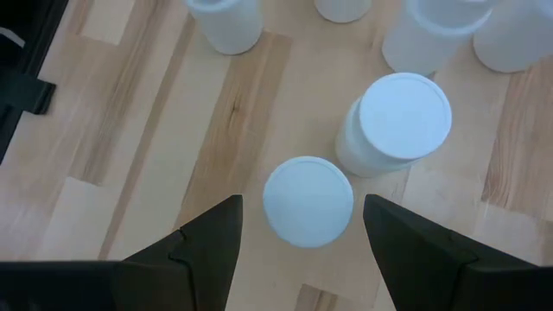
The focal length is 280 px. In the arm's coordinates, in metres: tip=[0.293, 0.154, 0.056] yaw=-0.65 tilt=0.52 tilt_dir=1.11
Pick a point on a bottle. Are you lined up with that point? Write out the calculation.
Bottle: pixel (513, 39)
Going straight down, the gripper lands at: (305, 204)
Error right in the picture ≈ 0.114 m
Error up in the picture ≈ 0.088 m
Picture right, in the arm's axes = (cos(yaw), sin(yaw)) = (cos(-0.65), sin(-0.65)) = (0.796, -0.605)
Picture up, in the arm's axes = (-sin(yaw), cos(yaw)) = (0.605, 0.796)
Move = error right × picture right + error up × picture up = 0.114 × (0.796, -0.605) + 0.088 × (0.605, 0.796) = (0.144, 0.001) m
Goal = tip + move = (0.293, 0.154) + (0.144, 0.001) = (0.437, 0.155) m
Distance to move = √(0.144² + 0.001²) = 0.144 m
Lined up (within 0.02 m)? 0.144 ≥ 0.02, so no
